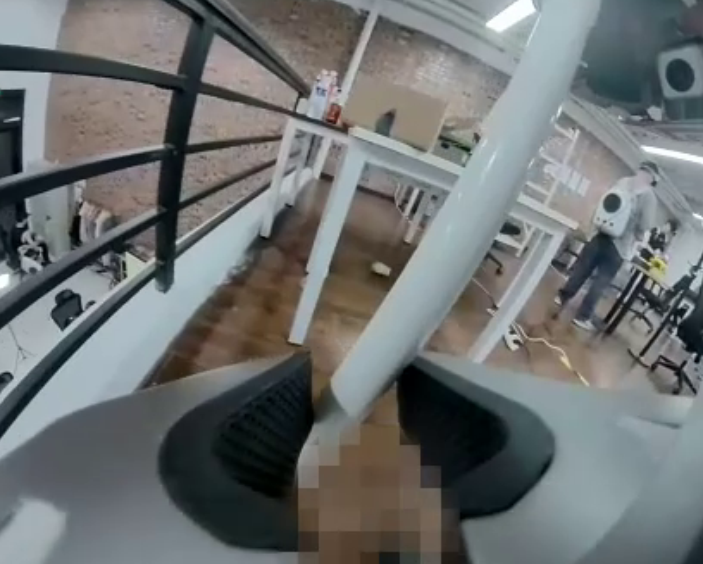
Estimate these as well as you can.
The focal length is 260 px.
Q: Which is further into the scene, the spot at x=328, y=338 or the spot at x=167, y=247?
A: the spot at x=328, y=338
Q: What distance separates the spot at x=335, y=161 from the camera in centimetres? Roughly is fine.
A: around 334 centimetres
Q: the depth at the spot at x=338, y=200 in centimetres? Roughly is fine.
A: around 67 centimetres
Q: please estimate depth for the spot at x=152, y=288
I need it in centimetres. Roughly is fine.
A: around 75 centimetres
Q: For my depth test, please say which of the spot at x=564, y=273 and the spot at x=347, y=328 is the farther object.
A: the spot at x=564, y=273
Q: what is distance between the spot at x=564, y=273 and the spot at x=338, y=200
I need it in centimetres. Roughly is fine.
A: around 484 centimetres
